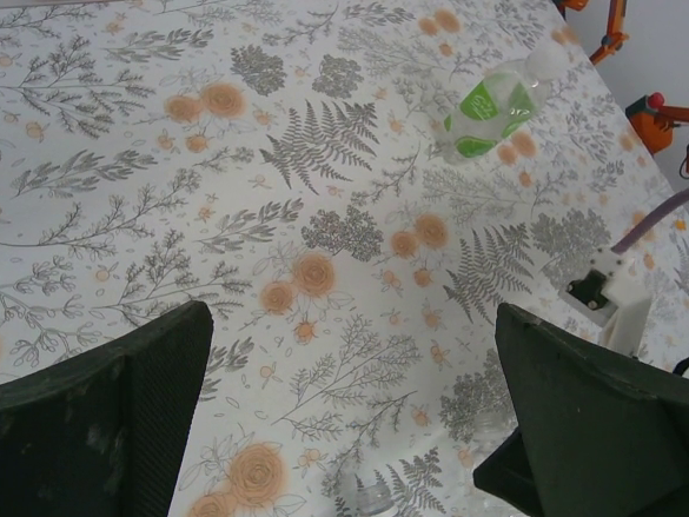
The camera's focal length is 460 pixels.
- depth of the surface at <217, 190>
Reply in plain English.
- I'd say 41.8cm.
- depth of the surface at <485, 67>
Reply in plain English.
- I'd say 62.8cm.
- depth of the surface at <558, 505>
Reply in plain English.
- I'd say 10.1cm.
- depth of the surface at <492, 408>
Reply in plain English.
- I'd say 45.4cm.
- depth of the surface at <562, 287>
Reply in plain English.
- I'd say 54.6cm.
- depth of the surface at <307, 385>
Reply in plain English.
- I'd say 39.3cm.
